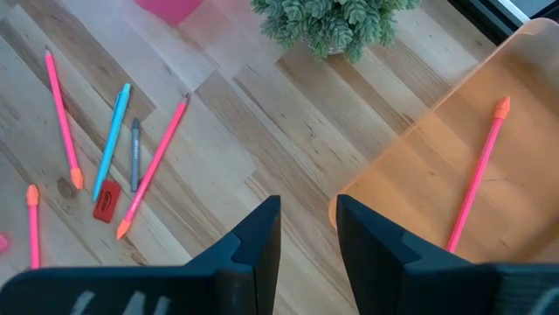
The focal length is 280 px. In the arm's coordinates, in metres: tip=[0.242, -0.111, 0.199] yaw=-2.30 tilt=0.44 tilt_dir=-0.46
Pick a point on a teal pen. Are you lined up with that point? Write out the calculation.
Teal pen: pixel (120, 103)
Going straight down, the gripper lands at: (318, 186)
Gap right in the image ≈ -0.235 m
Gap up in the image ≈ 0.099 m
Image right, in the arm's axes = (cos(yaw), sin(yaw)) = (cos(-2.30), sin(-2.30)) = (-0.666, -0.746)
Image up, in the arm's axes = (-sin(yaw), cos(yaw)) = (0.746, -0.666)
Move = gap right · image right + gap up · image up = -0.235 · (-0.666, -0.746) + 0.099 · (0.746, -0.666) = (0.230, 0.109) m
Target = tip + move = (0.242, -0.111) + (0.230, 0.109) = (0.472, -0.002) m
Distance to move = √(0.230² + 0.109²) = 0.255 m
Lined up (within 0.02 m)? 0.255 ≥ 0.02, so no
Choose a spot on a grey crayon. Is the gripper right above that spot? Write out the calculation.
Grey crayon: pixel (134, 173)
Going straight down, the gripper lands at: (318, 186)
Gap right in the image ≈ -0.217 m
Gap up in the image ≈ 0.015 m
Image right, in the arm's axes = (cos(yaw), sin(yaw)) = (cos(-2.30), sin(-2.30)) = (-0.666, -0.746)
Image up, in the arm's axes = (-sin(yaw), cos(yaw)) = (0.746, -0.666)
Move = gap right · image right + gap up · image up = -0.217 · (-0.666, -0.746) + 0.015 · (0.746, -0.666) = (0.156, 0.152) m
Target = tip + move = (0.242, -0.111) + (0.156, 0.152) = (0.398, 0.041) m
Distance to move = √(0.156² + 0.152²) = 0.218 m
Lined up (within 0.02 m)? 0.218 ≥ 0.02, so no
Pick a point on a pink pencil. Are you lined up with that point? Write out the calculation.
Pink pencil: pixel (127, 221)
Going straight down, the gripper lands at: (318, 186)
Gap right in the image ≈ -0.225 m
Gap up in the image ≈ -0.042 m
Image right, in the arm's axes = (cos(yaw), sin(yaw)) = (cos(-2.30), sin(-2.30)) = (-0.666, -0.746)
Image up, in the arm's axes = (-sin(yaw), cos(yaw)) = (0.746, -0.666)
Move = gap right · image right + gap up · image up = -0.225 · (-0.666, -0.746) + (-0.042) · (0.746, -0.666) = (0.119, 0.196) m
Target = tip + move = (0.242, -0.111) + (0.119, 0.196) = (0.361, 0.085) m
Distance to move = √(0.119² + 0.196²) = 0.229 m
Lined up (within 0.02 m)? 0.229 ≥ 0.02, so no
